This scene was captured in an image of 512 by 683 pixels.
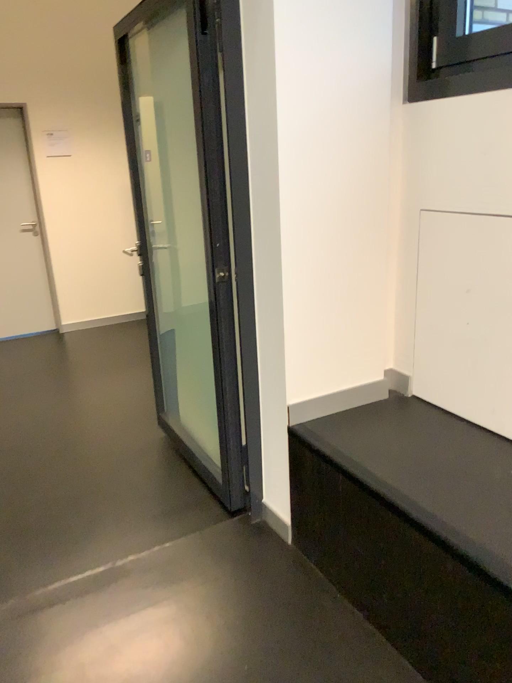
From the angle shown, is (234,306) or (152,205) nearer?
(234,306)

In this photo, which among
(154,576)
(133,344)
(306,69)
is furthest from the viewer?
(133,344)

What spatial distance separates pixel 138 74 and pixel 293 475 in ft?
6.24

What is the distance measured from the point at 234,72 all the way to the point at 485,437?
142 cm

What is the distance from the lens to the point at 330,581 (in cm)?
189

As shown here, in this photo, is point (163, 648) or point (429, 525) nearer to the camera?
point (429, 525)

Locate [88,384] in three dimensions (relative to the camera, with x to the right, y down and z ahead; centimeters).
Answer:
(-120, 36, 405)

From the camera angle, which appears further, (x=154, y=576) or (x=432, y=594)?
(x=154, y=576)

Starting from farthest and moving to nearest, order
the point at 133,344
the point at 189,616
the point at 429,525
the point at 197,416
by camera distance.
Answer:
the point at 133,344 > the point at 197,416 > the point at 189,616 > the point at 429,525

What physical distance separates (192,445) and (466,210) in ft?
5.44

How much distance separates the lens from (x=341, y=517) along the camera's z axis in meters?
1.78

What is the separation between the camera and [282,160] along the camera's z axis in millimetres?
1741

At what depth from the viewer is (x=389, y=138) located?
1943 mm

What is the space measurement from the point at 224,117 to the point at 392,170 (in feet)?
1.99

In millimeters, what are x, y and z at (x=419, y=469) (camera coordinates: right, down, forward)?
(483, 400, 1667)

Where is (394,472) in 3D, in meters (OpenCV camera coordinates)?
(0.41, 0.41, 1.66)

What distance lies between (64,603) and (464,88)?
6.91 ft

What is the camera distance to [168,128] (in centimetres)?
247

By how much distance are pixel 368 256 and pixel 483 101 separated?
0.59 m

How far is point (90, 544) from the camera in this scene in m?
2.23

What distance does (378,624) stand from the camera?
1.68 meters

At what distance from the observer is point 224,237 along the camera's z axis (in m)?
2.02

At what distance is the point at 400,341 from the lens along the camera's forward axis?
7.02 ft
